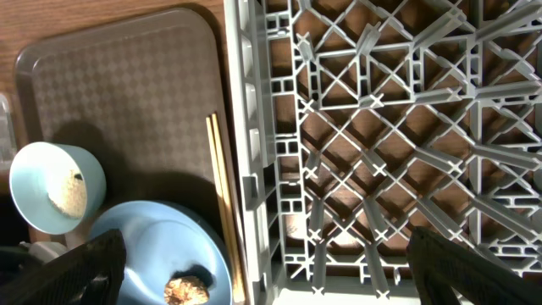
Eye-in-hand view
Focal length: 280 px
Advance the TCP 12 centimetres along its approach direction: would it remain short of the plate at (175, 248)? Yes.
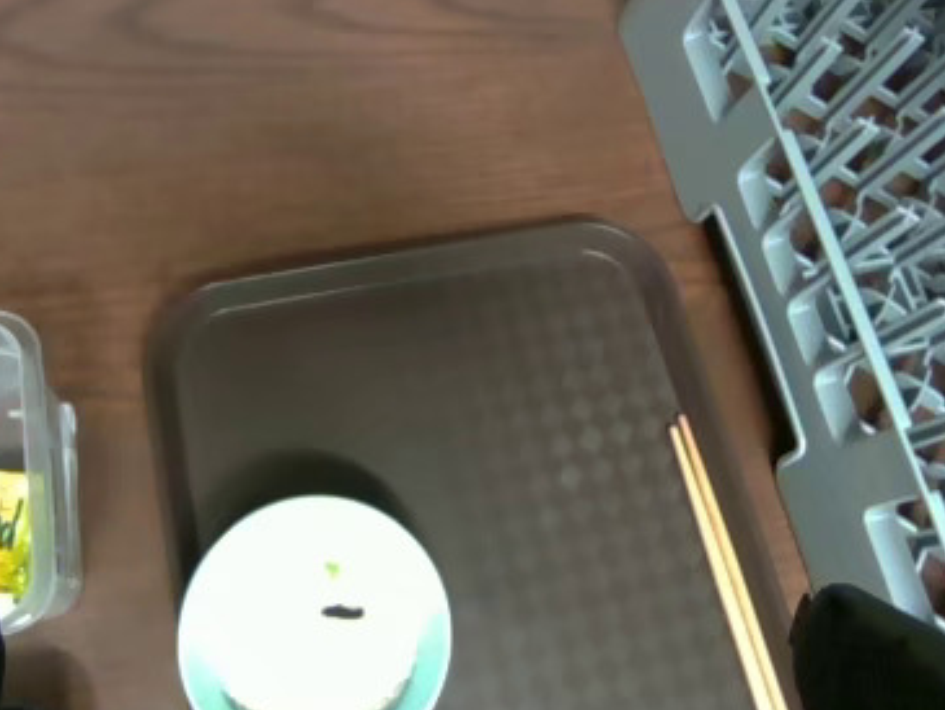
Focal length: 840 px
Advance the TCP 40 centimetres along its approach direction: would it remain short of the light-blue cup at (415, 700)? No.
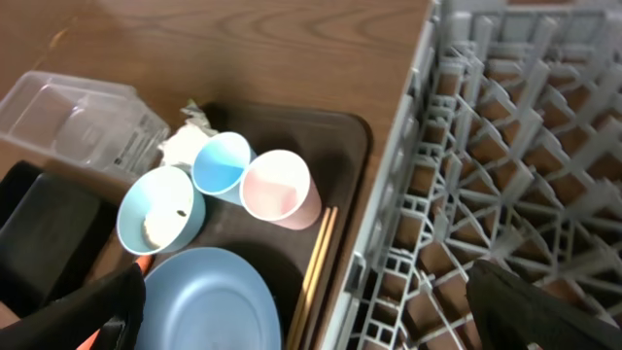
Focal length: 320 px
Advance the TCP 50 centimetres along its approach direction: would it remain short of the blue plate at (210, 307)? No.
